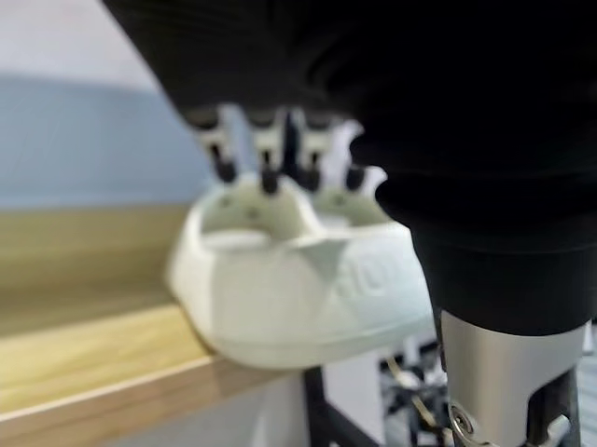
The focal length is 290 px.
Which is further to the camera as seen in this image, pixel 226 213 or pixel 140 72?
pixel 140 72

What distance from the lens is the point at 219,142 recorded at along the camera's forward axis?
0.145m

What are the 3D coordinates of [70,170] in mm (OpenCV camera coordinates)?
(-260, -77, 325)

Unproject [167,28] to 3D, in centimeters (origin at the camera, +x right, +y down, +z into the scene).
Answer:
(-3.4, -5.2, 7.2)

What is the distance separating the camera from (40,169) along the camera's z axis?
12.24 inches

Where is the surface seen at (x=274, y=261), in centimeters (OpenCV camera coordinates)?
(-1.1, 0.8, 10.9)

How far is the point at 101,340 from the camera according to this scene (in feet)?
0.452

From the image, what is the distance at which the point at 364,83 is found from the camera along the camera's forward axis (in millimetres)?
62

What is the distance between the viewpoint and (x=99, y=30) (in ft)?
1.115

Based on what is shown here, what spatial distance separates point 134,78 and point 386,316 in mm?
412

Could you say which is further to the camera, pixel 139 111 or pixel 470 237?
pixel 139 111

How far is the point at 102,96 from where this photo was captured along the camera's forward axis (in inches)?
13.45

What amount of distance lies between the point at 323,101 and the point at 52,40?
16.27 inches

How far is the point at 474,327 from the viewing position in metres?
0.078

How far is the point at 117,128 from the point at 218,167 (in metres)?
0.274

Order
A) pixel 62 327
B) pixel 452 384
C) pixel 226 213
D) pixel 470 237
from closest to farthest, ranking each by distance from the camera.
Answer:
pixel 470 237
pixel 452 384
pixel 62 327
pixel 226 213

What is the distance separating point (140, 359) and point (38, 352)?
0.181ft

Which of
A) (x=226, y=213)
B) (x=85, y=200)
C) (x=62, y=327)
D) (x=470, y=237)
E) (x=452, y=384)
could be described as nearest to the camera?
(x=470, y=237)

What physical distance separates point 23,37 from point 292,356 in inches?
17.24

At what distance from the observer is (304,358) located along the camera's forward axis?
10.5 cm

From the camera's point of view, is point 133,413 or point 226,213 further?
point 226,213

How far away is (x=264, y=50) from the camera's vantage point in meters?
0.073
